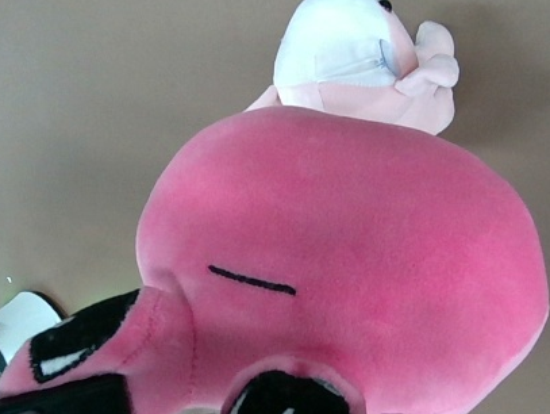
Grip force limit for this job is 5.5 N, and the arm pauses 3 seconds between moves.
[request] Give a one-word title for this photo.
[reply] Plushies
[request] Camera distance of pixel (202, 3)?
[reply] It's roughly 58.9 centimeters from the lens.
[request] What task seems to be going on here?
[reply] Handling plush toys
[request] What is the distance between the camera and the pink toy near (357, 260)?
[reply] Close to 17.2 centimeters.
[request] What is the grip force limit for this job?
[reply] The grip force limit is 5.5 N.
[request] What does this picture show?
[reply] A large bright pink plush toy with a short black stitched line lies in front of a smaller pale pink and white plush on a plain brownish surface.
